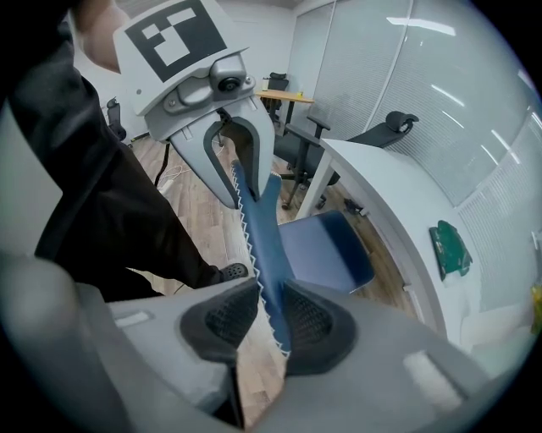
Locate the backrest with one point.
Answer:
(259, 227)

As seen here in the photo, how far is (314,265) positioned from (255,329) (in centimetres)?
60.6

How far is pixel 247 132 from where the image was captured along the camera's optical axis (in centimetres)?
12.0

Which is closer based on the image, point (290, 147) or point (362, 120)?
point (290, 147)

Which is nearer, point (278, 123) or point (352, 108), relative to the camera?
point (352, 108)

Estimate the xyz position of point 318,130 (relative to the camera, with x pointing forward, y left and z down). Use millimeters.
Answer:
(1062, -445, -841)

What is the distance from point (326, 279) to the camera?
449 mm

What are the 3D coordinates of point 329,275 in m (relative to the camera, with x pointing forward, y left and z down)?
(0.460, -0.227, 0.234)

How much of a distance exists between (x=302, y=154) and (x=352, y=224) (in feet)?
2.958

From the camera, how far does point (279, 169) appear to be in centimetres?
152.5

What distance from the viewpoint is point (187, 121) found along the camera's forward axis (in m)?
0.081

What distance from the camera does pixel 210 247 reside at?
90.1 cm

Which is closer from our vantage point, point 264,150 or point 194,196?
point 264,150

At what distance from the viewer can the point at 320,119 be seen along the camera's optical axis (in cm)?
154.0

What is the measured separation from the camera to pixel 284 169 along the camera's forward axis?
1.538 meters

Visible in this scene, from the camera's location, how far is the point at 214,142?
1704 millimetres

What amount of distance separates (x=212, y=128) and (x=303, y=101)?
168.2 cm

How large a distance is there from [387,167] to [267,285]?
1.997 feet
